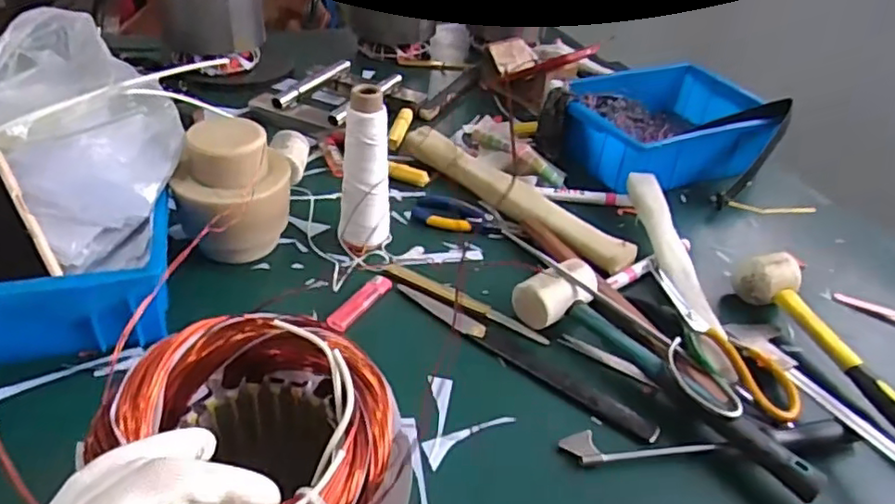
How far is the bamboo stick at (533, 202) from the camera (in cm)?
74.9
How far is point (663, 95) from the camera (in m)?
0.853
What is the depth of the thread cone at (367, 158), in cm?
63.4
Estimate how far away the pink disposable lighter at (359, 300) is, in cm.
59.9
